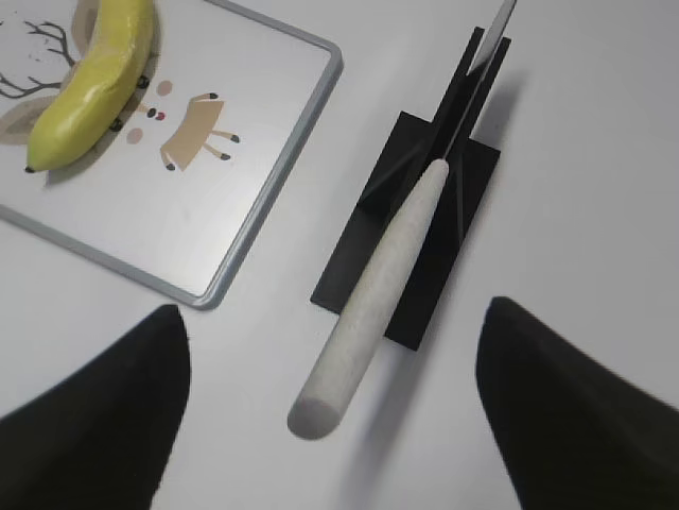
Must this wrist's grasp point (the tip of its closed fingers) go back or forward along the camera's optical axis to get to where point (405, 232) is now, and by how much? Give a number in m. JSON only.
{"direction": "forward", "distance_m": 0.100}

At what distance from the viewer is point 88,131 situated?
0.357 meters

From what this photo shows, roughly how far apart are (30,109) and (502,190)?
0.347 metres

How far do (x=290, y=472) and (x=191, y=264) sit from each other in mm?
147

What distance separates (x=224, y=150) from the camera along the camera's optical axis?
375 millimetres

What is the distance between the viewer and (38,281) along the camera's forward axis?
35.4cm

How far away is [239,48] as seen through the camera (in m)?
0.397

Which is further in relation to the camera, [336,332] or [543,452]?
[336,332]

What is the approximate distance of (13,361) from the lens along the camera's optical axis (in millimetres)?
340

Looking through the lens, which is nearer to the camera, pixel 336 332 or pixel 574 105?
pixel 336 332

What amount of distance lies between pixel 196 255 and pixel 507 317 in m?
0.281

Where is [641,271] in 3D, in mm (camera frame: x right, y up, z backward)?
(203, -24, -355)

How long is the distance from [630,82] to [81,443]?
0.431m

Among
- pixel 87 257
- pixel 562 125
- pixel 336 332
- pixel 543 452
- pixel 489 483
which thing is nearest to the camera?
pixel 543 452

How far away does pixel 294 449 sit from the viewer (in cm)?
32.6

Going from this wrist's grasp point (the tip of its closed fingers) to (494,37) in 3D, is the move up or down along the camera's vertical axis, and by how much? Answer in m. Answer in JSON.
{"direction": "up", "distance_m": 0.126}

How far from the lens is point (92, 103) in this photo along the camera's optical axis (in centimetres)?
35.4

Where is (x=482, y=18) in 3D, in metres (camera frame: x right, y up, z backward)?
(0.109, 0.169, -0.408)

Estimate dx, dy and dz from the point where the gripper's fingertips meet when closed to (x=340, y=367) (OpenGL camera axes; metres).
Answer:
(0.001, -0.025, -0.078)

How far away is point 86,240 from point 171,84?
0.129 metres

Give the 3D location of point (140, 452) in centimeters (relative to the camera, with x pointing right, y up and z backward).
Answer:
(-3.6, -3.9, -9.4)

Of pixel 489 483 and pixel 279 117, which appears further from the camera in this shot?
pixel 279 117

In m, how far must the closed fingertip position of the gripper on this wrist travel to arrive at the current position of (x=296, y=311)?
0.232

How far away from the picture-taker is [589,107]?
387 millimetres

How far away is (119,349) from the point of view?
95mm

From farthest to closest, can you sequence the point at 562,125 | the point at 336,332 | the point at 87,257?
the point at 562,125, the point at 87,257, the point at 336,332

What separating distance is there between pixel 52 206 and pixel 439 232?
10.51 inches
